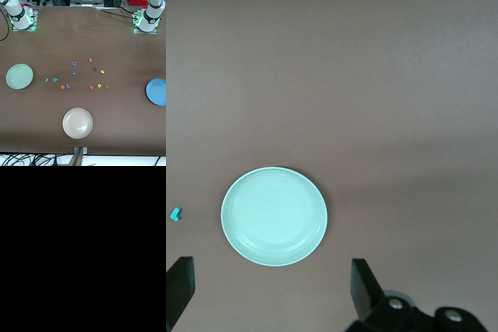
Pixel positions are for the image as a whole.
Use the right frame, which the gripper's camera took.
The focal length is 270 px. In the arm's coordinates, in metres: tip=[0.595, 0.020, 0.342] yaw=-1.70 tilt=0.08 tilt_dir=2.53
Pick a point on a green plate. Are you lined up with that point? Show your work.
Green plate: pixel (275, 216)
Going straight down, the gripper lands at: (291, 164)
Error right in the image ≈ -0.034 m
Error up in the image ≈ -0.101 m
Image right, in the arm's axes = (cos(yaw), sin(yaw)) = (cos(-1.70), sin(-1.70)) = (-0.129, -0.992)
Image up, in the arm's axes = (-sin(yaw), cos(yaw)) = (0.992, -0.129)
Move = error right × image right + error up × image up = -0.034 × (-0.129, -0.992) + (-0.101) × (0.992, -0.129) = (-0.096, 0.047) m
Goal = tip + move = (0.595, 0.020) + (-0.096, 0.047) = (0.499, 0.067) m
Length of the move = √((-0.096)² + 0.047²) = 0.107 m
Lined up (within 0.02 m)? 0.107 ≥ 0.02, so no
